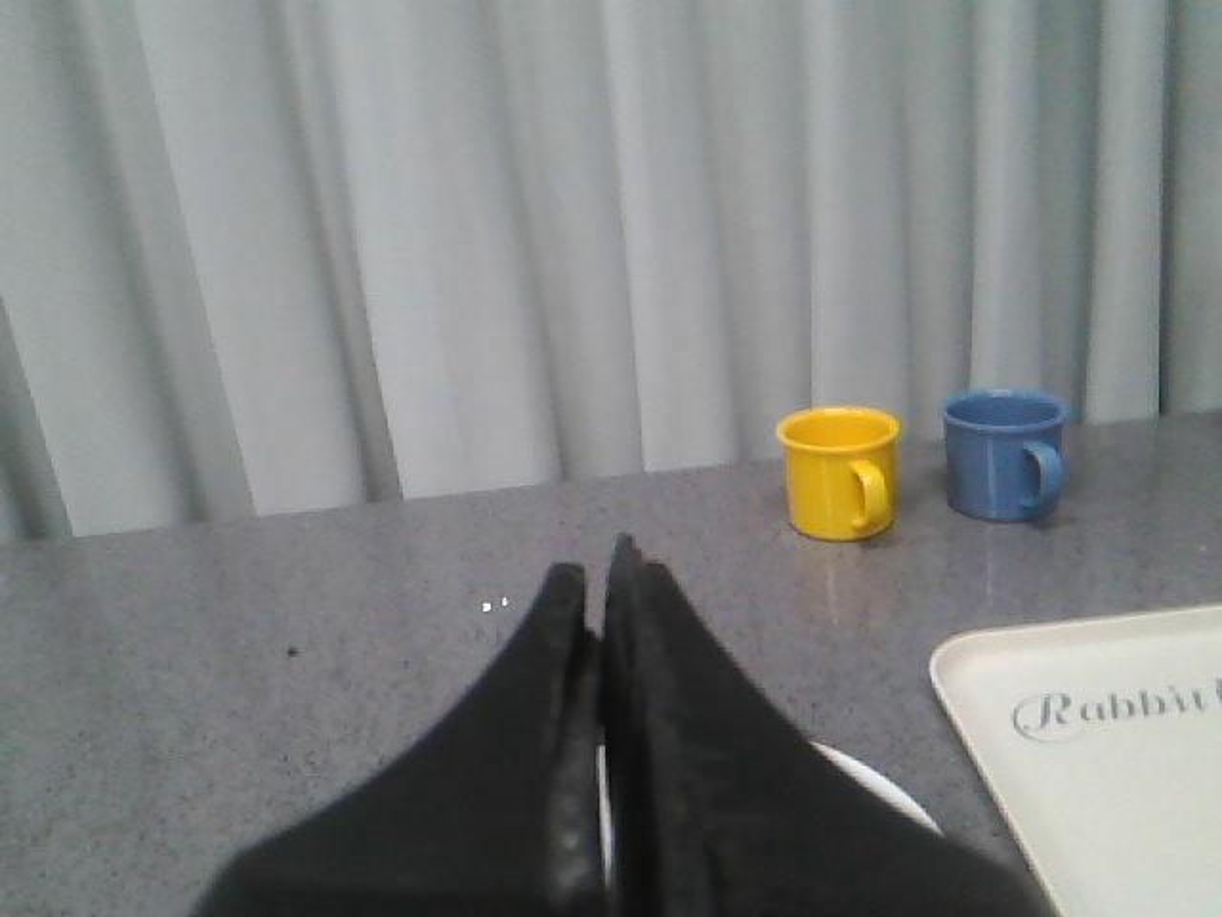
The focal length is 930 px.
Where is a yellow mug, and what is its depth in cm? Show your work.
Location: (837, 447)
Endpoints: (839, 407), (839, 539)
Span in the image = 539 - 407 = 132 px
Physical span ≈ 9.2 cm
Depth = focal length · physical span / span in the image = 930 · 9.2 / 132 = 64.8 cm
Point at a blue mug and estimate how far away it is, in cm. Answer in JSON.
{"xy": [1003, 430], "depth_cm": 57.8}
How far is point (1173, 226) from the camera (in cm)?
70.8
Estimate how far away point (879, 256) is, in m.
0.701
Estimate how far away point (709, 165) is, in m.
0.682
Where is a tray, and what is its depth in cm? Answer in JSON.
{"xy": [1089, 721], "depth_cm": 41.4}
